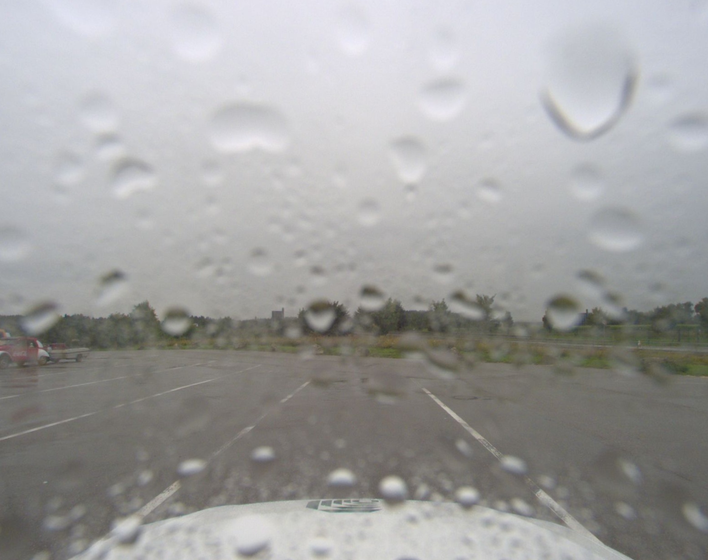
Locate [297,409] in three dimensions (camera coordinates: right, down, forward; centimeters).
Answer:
(-118, 263, 886)

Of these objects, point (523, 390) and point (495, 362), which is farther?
point (495, 362)

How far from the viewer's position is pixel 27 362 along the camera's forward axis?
21.4 metres

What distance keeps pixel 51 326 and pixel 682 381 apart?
90035mm

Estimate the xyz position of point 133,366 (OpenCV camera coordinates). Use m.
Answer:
(-11.20, 4.32, 21.66)

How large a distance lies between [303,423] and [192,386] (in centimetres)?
669

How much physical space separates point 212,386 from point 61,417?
547 centimetres

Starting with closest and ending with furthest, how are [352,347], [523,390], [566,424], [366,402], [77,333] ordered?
[566,424], [366,402], [523,390], [352,347], [77,333]

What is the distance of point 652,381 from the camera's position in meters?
12.3

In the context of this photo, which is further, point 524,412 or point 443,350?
point 443,350

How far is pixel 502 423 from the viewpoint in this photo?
287 inches

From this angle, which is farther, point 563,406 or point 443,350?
point 443,350

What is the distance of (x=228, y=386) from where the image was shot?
1317cm

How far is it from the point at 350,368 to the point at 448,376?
18.8 feet

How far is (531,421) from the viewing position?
7.51m

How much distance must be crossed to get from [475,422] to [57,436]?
22.0 feet

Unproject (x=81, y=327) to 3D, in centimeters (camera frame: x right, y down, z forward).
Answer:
(-4684, 806, 7368)

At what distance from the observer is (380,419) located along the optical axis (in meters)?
7.73

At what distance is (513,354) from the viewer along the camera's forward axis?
2221 centimetres

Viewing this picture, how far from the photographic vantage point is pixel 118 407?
924cm

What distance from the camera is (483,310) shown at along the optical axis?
72.8 meters

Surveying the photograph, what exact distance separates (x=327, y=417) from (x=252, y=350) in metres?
29.6

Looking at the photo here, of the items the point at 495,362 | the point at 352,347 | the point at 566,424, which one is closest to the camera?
the point at 566,424
